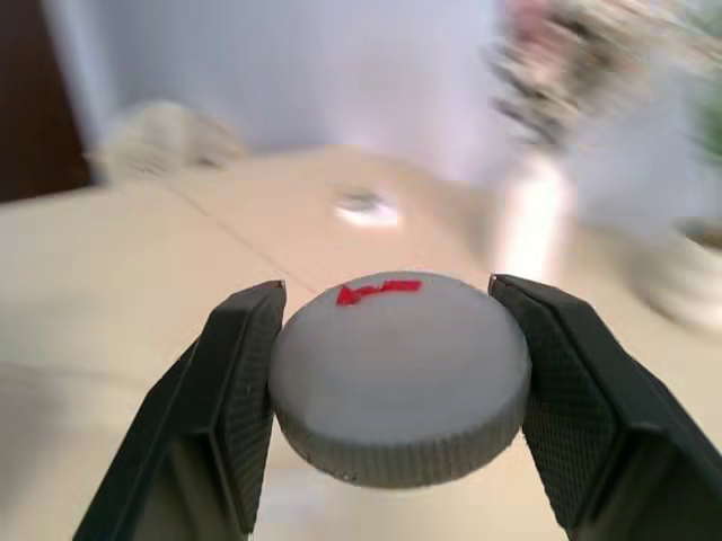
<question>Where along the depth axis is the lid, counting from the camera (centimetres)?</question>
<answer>about 7.3 cm</answer>
